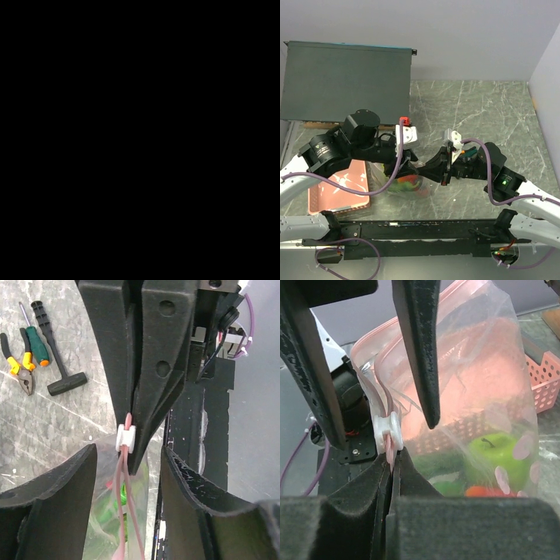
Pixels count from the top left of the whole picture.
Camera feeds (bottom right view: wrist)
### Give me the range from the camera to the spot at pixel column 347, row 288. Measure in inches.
about 5.4 inches

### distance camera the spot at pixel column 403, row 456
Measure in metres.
about 0.123 metres

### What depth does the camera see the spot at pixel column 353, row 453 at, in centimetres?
about 48.9 centimetres

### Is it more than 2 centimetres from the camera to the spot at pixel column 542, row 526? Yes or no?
yes

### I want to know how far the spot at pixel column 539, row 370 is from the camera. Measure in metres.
about 0.499 metres

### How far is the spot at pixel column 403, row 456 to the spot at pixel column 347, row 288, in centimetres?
about 9.1 centimetres

